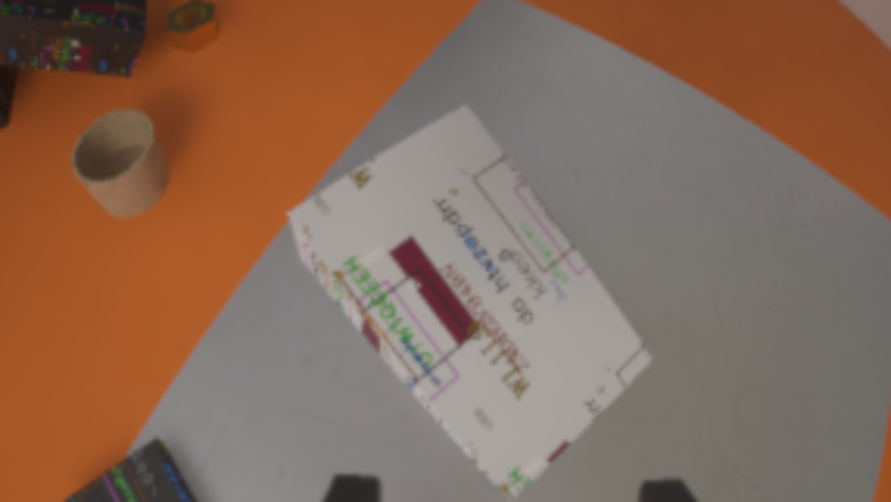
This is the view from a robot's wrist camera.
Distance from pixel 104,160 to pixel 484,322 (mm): 223 millimetres
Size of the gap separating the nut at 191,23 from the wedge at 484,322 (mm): 170 millimetres
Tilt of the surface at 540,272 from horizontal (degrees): 16°
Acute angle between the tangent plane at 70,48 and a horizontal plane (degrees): 90°
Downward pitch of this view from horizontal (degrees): 62°
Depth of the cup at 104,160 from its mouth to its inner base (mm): 26 millimetres
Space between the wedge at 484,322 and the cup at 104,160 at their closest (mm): 87 millimetres
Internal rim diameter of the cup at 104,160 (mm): 43 millimetres
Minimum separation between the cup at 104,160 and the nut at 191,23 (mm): 79 millimetres
